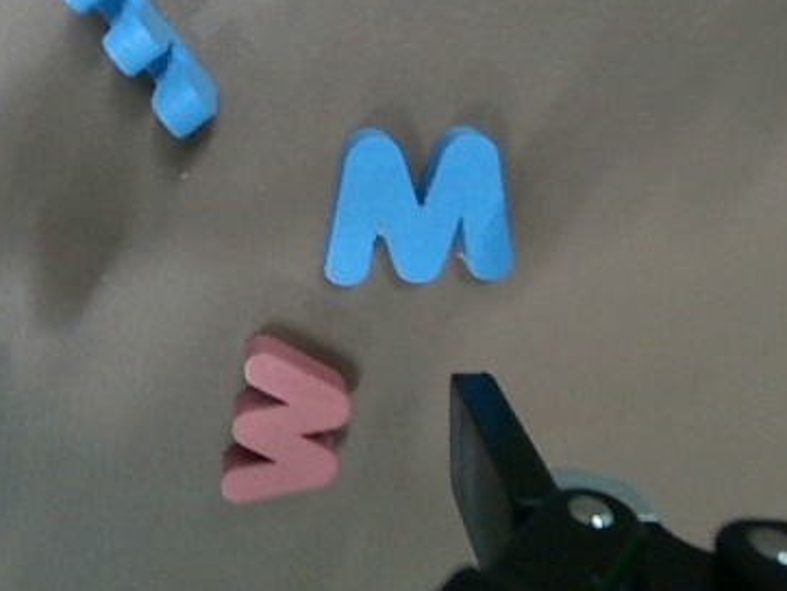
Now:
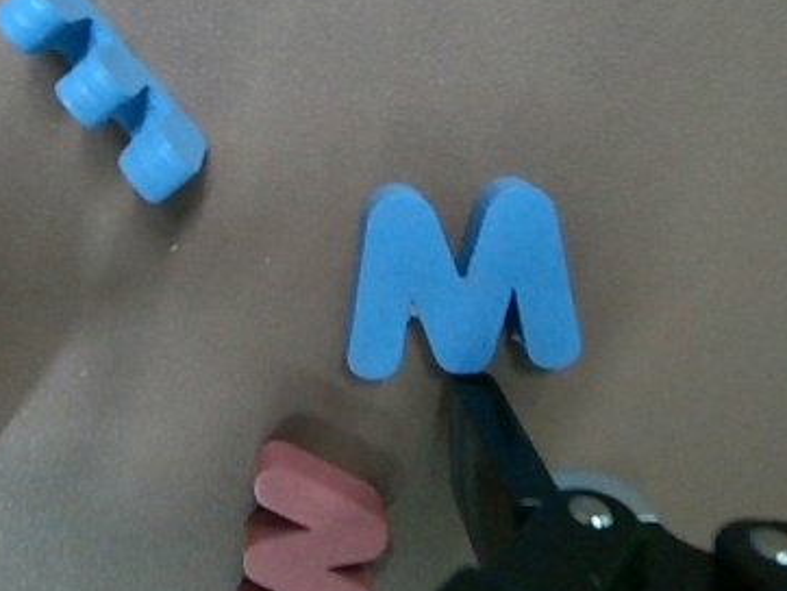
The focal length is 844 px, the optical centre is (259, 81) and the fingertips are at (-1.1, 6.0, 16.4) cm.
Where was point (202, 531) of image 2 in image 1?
[200, 405]
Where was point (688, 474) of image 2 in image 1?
[592, 368]
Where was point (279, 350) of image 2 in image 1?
[269, 260]
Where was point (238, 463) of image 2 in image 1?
[231, 349]
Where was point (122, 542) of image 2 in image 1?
[133, 413]
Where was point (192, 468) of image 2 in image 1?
[193, 353]
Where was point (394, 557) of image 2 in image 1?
[355, 428]
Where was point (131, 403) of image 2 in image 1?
[144, 302]
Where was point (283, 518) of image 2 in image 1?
[266, 394]
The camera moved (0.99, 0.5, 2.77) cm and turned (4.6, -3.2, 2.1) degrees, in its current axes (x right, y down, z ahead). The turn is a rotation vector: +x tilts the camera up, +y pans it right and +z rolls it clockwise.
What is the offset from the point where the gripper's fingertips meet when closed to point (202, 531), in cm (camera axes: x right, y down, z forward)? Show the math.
Same point in image 1: (200, 405)
Lens distortion: small
Without the rotation = (200, 405) rotated by (-4.6, 3.2, -2.1) degrees = (260, 486)
Shift in x = 260 - 202 = 58 px
Pixels from centre = 260 - 259 = 1 px
Depth = (focal length · move right - pixels from centre · move ahead) / shift = (844 · 0.99 - 1 · 2.77) / 58 = (835.56 - 2.77) / 58 = 832.79 / 58 = 14.4 cm
Right of the camera = (x - centre x) · depth / focal length = (202 - 259) · 14.4 / 844 = -1.0 cm
Down from the camera = (y - centre y) · depth / focal length = (531 - 81) · 14.4 / 844 = 7.7 cm
From the fingertips = (right, down, depth) - fingertips = (-1.0, 7.7, 14.4) - (-1.1, 6.0, 16.4) = (0.1, 1.7, -2.0) cm
If I closed now, would that point be between the fingertips? maybe
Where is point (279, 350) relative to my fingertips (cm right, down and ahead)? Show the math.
Same point in image 1: (269, 260)
Lens distortion: small
Without the rotation = (269, 260) rotated by (-4.6, 3.2, -2.1) degrees = (325, 331)
Shift in x = 325 - 279 = 46 px
Pixels from centre = 325 - 259 = 66 px
Depth = (focal length · move right - pixels from centre · move ahead) / shift = (844 · 0.99 - 66 · 2.77) / 46 = (835.56 - 182.82) / 46 = 652.74 / 46 = 14.2 cm
Right of the camera = (x - centre x) · depth / focal length = (279 - 259) · 14.2 / 844 = 0.3 cm
Down from the camera = (y - centre y) · depth / focal length = (350 - 81) · 14.2 / 844 = 4.5 cm
From the fingertips = (right, down, depth) - fingertips = (0.3, 4.5, 14.2) - (-1.1, 6.0, 16.4) = (1.4, -1.5, -2.2) cm
If I closed now, would that point be between the fingertips? maybe
